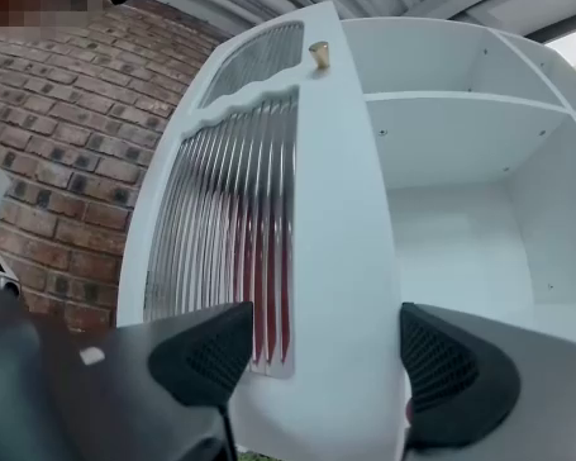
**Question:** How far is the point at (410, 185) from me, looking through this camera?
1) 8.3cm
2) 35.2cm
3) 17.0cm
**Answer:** 2)

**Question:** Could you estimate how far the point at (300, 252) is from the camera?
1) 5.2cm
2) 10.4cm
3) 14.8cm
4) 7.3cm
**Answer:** 2)

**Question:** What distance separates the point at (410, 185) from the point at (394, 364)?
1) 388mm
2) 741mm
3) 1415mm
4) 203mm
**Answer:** 1)

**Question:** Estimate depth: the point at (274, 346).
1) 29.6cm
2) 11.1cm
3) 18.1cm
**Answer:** 2)

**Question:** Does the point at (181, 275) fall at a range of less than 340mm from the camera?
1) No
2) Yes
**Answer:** 2)

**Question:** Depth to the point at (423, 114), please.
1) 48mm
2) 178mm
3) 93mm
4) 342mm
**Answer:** 2)

